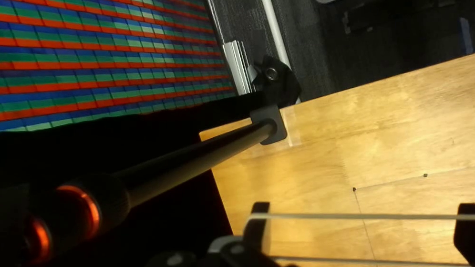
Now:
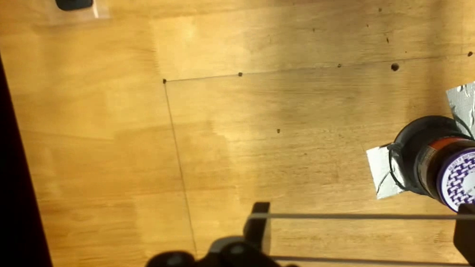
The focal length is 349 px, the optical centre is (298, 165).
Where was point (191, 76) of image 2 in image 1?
[379, 182]
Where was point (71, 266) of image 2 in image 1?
out of view
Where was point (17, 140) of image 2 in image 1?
hidden
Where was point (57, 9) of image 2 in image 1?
[259, 144]
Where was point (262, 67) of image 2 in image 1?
[446, 167]
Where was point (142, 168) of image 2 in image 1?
[342, 262]
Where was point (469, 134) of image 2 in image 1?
out of view
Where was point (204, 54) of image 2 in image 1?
[389, 162]
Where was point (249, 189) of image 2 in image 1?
out of view
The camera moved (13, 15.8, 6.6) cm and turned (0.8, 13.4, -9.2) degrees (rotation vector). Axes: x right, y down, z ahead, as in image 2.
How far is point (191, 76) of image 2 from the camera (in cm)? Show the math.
Same point in image 1: (379, 182)
Lens distortion: small
With the camera's turn undone = (379, 182) rotated by (-0.8, -13.4, 9.2) degrees = (292, 192)
Shift in y = 192 - 76 = 116 px
Pixels from centre = 192 - 165 = 27 px
Depth = (focal length * move down - pixels from centre * move ahead) / shift = (349 * 15.8 - 27 * 6.6) / 116 = (5514.2 - 178.2) / 116 = 5336 / 116 = 46.0 cm
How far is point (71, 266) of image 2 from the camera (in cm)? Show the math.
Same point in image 1: out of view, so can't triangulate
Depth by eye: about 52.5 cm
